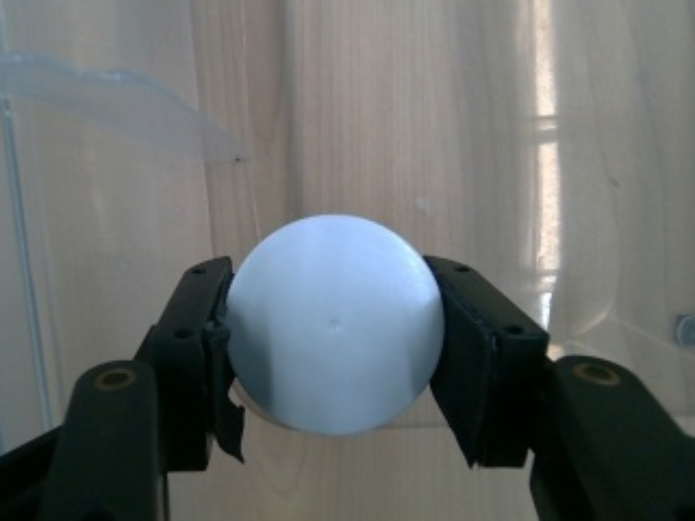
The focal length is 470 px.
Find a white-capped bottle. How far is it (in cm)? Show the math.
Pixel: (333, 335)
Opposite edges: (335, 215), (335, 435)
Size in the image = 435 - 215 = 220 px
Actual size ≈ 3.8 cm
Depth = focal length * actual size / size in the image = 470 * 3.8 / 220 = 8.1 cm
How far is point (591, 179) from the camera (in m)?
0.14
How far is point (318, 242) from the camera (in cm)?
8.3
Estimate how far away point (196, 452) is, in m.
0.07
